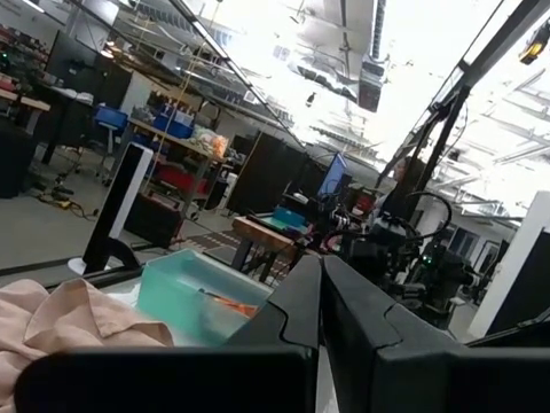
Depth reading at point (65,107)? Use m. Around 4.18 m.
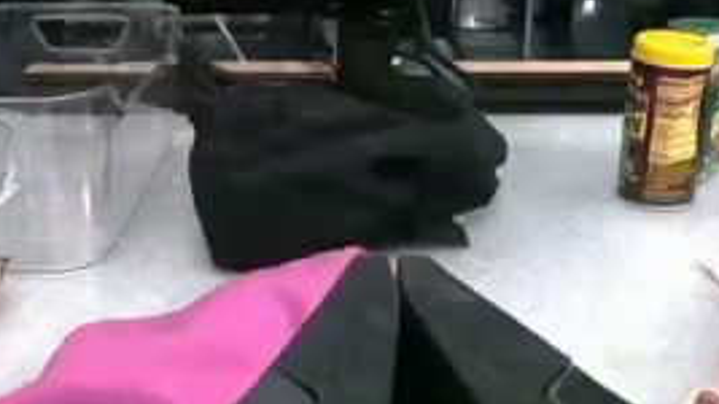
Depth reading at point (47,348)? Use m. Around 0.43 m.
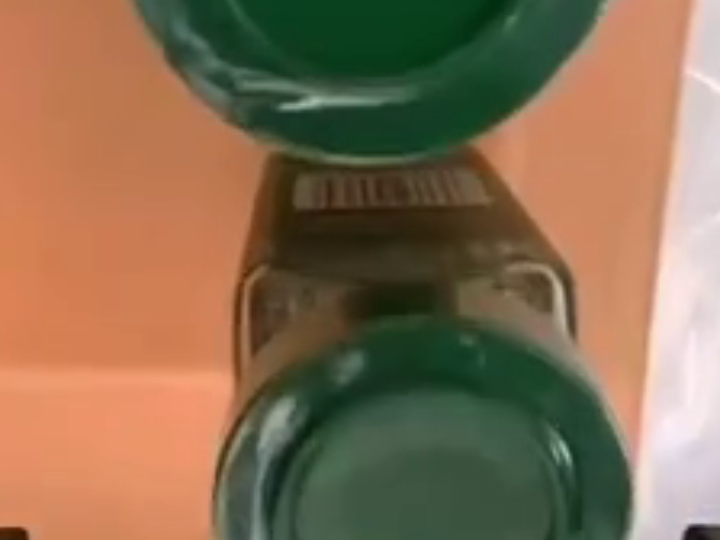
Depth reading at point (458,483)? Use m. Around 0.10 m.
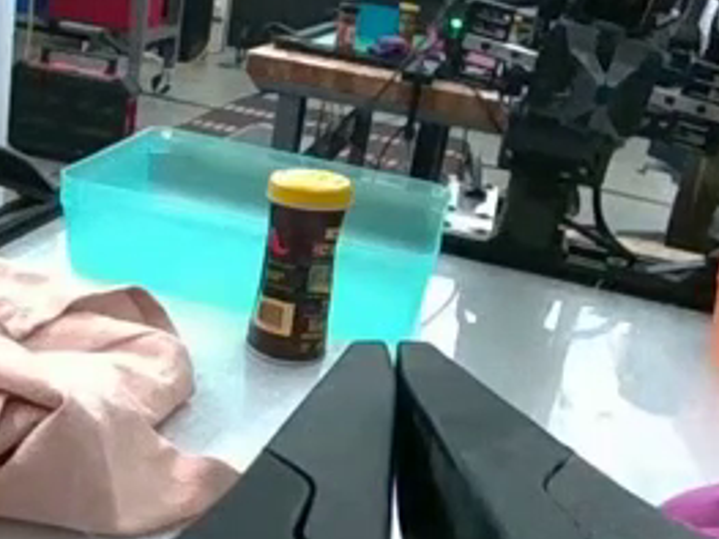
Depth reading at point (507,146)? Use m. Around 0.75 m.
